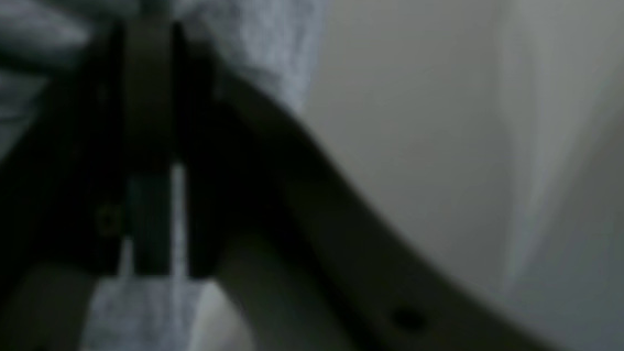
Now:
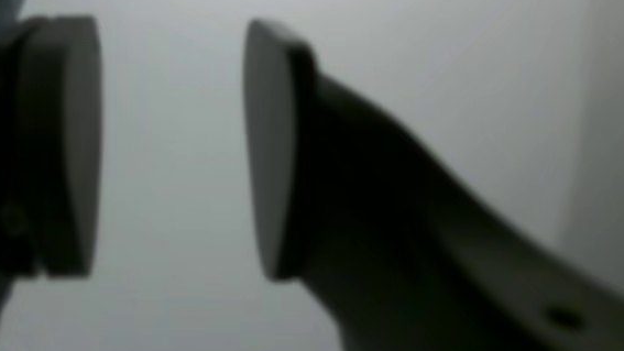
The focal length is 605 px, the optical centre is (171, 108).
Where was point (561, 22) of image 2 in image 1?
out of view
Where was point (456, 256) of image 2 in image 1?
on the gripper
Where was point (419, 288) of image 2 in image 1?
on the gripper
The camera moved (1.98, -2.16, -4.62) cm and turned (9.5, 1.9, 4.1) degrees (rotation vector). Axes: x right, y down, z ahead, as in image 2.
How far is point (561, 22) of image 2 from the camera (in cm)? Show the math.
Same point in image 1: out of view, so can't triangulate
Estimated depth ~ 39.2 cm
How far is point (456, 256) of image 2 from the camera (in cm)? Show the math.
Same point in image 1: it moves with the camera, so can't triangulate
Estimated depth ~ 6.0 cm
